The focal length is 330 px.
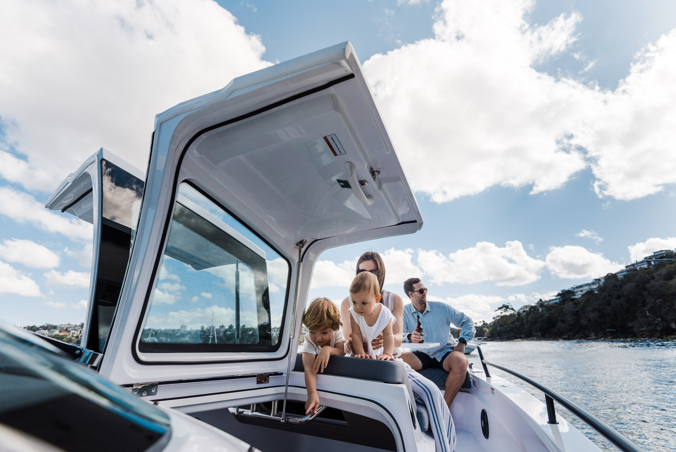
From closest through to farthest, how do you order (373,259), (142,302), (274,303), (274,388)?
1. (142,302)
2. (274,388)
3. (274,303)
4. (373,259)

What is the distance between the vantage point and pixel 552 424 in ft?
7.18

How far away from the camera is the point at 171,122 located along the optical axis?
1173mm

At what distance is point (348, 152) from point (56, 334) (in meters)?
1.23

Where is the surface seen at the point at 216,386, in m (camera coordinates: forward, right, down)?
(1.46, -0.54, 0.71)

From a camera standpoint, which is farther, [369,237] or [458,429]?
[458,429]

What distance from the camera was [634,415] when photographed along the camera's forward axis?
13.5m

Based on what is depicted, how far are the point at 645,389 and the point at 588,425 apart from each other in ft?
79.1

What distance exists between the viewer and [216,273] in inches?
68.1

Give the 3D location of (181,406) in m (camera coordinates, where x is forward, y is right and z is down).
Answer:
(1.28, -0.61, 0.70)

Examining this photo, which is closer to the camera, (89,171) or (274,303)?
(89,171)

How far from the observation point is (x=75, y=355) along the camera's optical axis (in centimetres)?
62

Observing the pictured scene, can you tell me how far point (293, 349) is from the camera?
2.08m

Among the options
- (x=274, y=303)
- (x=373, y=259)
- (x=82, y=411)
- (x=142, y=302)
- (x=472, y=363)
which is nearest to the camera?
(x=82, y=411)

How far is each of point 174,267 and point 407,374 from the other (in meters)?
1.28

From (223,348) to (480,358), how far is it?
11.0ft

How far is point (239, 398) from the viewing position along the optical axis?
1565 mm

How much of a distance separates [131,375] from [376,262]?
80.4 inches

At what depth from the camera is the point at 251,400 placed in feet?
5.37

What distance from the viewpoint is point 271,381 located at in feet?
5.95

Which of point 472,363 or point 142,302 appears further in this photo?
point 472,363

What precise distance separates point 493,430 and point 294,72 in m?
3.17

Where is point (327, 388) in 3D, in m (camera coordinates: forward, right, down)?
(1.73, -0.05, 0.86)
